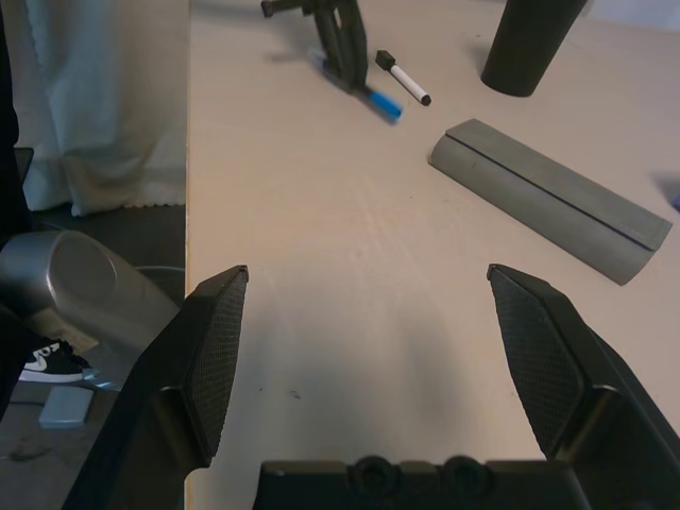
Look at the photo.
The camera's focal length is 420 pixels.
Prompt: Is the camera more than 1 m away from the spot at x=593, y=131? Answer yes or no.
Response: No

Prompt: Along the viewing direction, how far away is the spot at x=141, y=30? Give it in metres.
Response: Approximately 1.063 m

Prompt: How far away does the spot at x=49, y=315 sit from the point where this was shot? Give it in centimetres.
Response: Approximately 34.1 cm

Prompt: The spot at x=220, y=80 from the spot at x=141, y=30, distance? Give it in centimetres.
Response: Approximately 89.2 cm

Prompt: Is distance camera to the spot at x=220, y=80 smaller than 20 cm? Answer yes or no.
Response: No

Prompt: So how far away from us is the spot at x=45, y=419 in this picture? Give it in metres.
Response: Approximately 0.851 m

